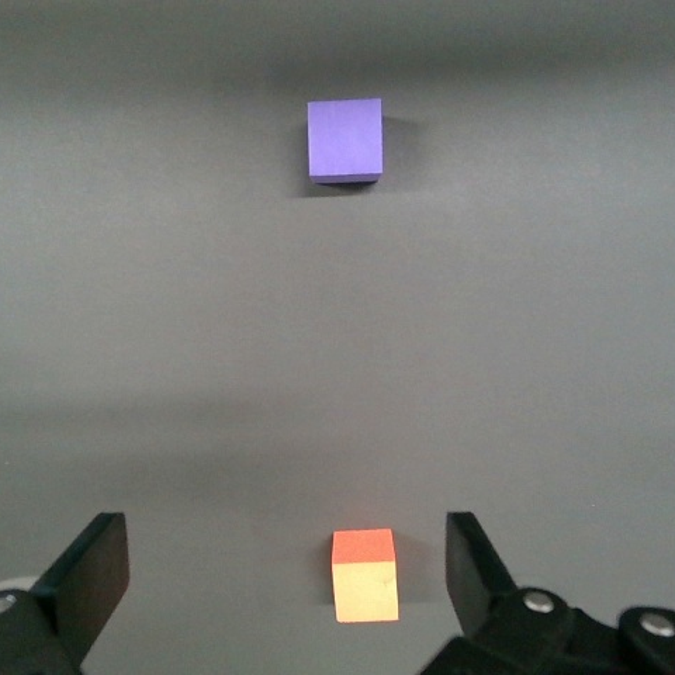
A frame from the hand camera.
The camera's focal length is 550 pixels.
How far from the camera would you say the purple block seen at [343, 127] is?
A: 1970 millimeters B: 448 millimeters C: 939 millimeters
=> B
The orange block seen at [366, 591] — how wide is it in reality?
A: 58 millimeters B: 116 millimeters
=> A
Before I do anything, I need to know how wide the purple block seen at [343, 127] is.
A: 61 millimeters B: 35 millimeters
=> A
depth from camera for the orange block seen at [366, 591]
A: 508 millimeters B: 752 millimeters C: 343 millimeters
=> A
